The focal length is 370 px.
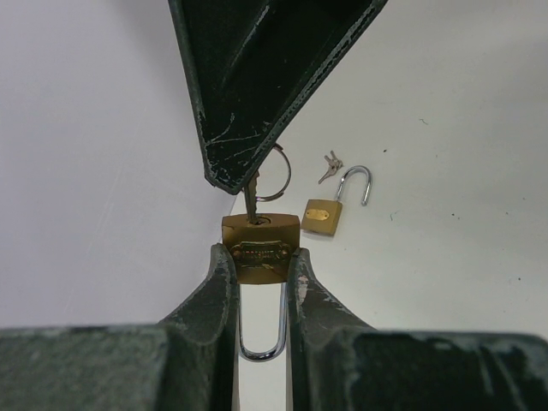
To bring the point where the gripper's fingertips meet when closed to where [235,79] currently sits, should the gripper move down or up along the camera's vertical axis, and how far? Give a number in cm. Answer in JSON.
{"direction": "up", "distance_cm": 5.7}

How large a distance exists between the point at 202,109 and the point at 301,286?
0.061 meters

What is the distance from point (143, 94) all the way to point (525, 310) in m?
0.671

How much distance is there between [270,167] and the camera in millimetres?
745

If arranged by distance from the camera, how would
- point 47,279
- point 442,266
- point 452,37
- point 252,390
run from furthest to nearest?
point 47,279, point 452,37, point 442,266, point 252,390

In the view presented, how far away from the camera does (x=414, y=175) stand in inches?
18.95

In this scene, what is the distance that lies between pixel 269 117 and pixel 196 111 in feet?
0.075

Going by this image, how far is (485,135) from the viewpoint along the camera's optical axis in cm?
42.6

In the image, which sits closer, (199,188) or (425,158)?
(425,158)

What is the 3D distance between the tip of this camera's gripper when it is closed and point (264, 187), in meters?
0.589

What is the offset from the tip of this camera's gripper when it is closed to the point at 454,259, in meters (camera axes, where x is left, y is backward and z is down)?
(-0.202, -0.258, 0.041)

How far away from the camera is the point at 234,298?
94 mm

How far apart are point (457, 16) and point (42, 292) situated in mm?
794

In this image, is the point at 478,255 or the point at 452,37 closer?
the point at 478,255

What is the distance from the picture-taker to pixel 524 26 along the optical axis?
0.433m

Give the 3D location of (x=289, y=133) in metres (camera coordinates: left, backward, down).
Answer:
(-0.031, -0.732, -0.143)

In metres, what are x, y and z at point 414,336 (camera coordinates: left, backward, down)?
(-0.013, -0.033, 0.012)

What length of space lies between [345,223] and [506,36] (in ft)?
1.007

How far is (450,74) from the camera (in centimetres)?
49.0

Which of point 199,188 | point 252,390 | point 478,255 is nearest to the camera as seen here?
point 252,390

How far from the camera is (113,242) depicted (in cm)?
70.2

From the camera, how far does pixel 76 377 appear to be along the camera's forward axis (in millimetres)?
31

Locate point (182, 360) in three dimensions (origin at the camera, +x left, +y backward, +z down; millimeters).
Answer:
(8, -32, 14)

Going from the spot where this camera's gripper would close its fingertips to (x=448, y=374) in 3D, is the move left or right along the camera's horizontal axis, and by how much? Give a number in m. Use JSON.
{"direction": "right", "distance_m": 0.017}

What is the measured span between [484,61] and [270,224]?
17.86 inches

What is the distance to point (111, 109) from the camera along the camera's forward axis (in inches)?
26.32

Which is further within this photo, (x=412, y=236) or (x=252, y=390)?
(x=412, y=236)
